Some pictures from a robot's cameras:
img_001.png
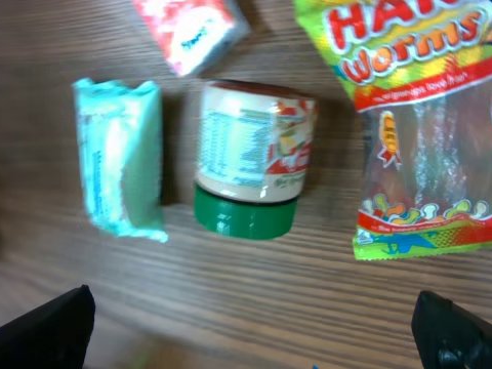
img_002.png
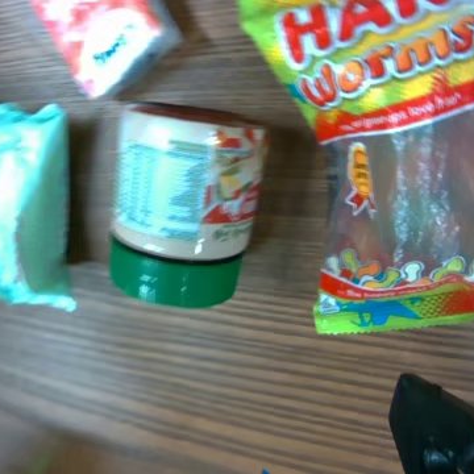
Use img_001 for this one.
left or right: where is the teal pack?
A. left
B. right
A.
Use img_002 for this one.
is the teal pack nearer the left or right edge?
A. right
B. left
B.
